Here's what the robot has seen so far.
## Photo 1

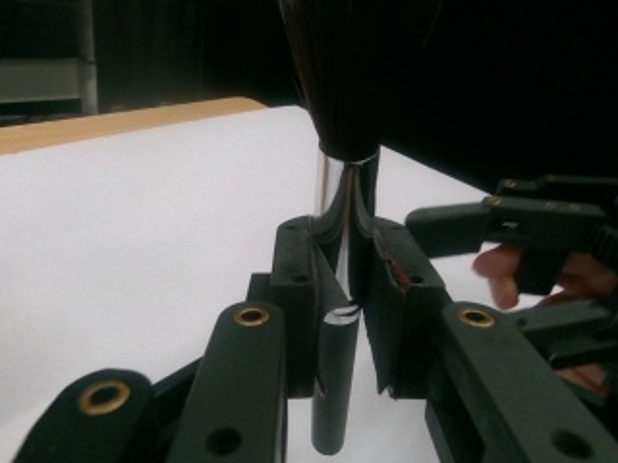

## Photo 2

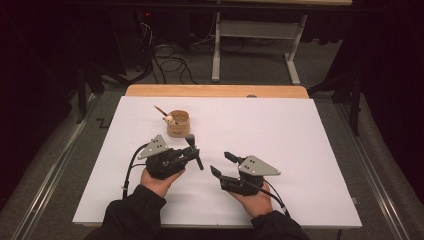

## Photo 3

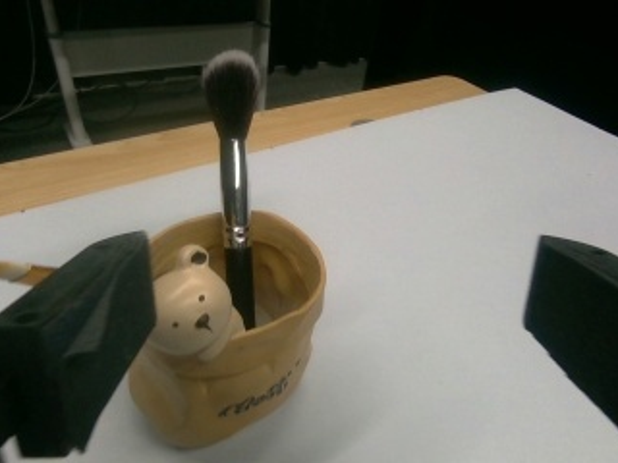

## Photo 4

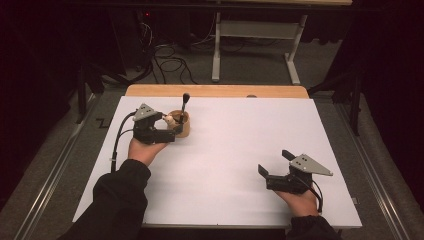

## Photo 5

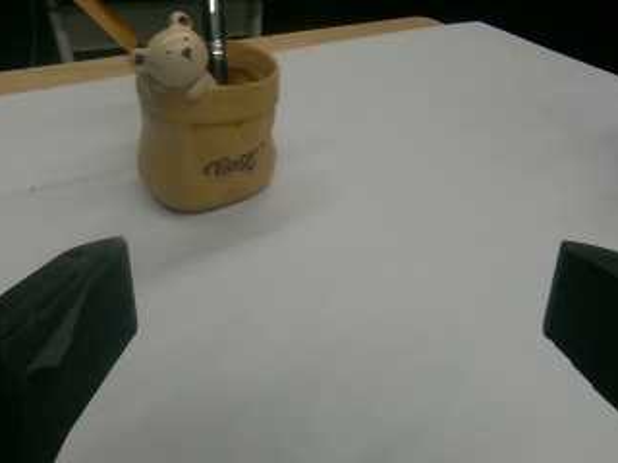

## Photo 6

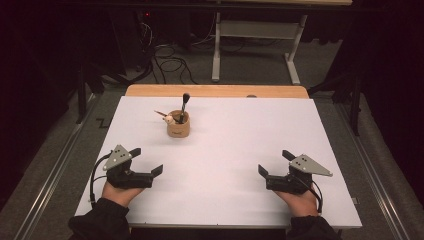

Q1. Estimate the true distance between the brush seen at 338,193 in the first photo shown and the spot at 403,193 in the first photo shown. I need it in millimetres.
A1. 397 mm

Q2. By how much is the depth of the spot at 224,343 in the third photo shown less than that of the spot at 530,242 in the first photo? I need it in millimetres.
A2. 54 mm

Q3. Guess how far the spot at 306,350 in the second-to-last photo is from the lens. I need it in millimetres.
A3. 192 mm

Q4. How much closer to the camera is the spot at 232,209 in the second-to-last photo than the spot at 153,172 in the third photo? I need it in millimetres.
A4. 104 mm

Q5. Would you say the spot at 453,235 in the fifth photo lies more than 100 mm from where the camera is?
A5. yes

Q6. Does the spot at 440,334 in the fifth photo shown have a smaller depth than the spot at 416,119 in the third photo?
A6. yes

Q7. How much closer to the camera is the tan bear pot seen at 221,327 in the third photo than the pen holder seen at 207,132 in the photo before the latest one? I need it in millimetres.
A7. 88 mm

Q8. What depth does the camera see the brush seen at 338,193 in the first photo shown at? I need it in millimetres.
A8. 87 mm

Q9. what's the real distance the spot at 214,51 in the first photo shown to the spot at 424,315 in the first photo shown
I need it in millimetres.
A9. 1516 mm

